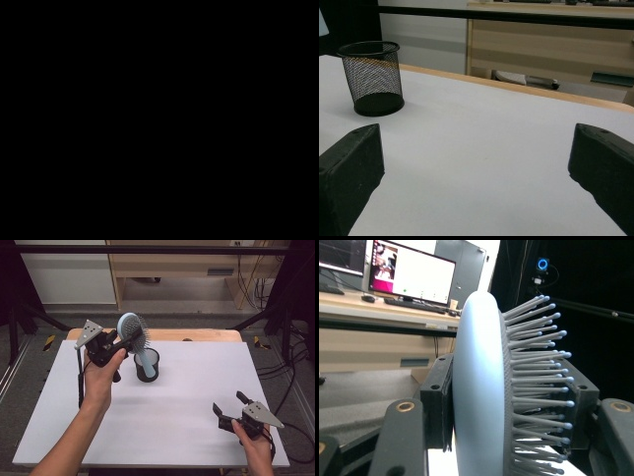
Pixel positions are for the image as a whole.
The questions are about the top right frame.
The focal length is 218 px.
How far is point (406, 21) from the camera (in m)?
1.627
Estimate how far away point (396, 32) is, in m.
1.704
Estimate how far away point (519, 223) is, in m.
0.185
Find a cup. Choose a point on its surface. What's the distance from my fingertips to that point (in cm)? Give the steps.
Where the fingertips would meet: pixel (474, 132), depth ≈ 11.2 cm
Cup: pixel (377, 77), depth ≈ 31.4 cm
Forward = object depth - fingertip depth = 31.4 - 11.2 = 20.2 cm
Right of the fingertips ≈ -12.5 cm
Down from the fingertips ≈ -6.8 cm
Straight-line distance = √(forward² + right² + down²) = √(20.2² + (-12.5)² + (-6.8)²) = 24.7 cm
